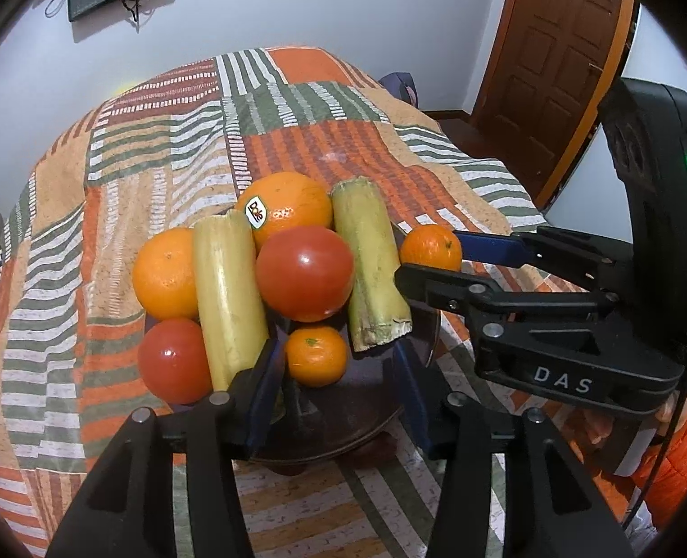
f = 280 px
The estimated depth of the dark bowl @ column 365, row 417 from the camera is 12.9 cm.
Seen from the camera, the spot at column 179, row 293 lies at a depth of 13.4 cm.
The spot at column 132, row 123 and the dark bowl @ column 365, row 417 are 41.9 cm apart.
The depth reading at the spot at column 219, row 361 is 11.1 cm.
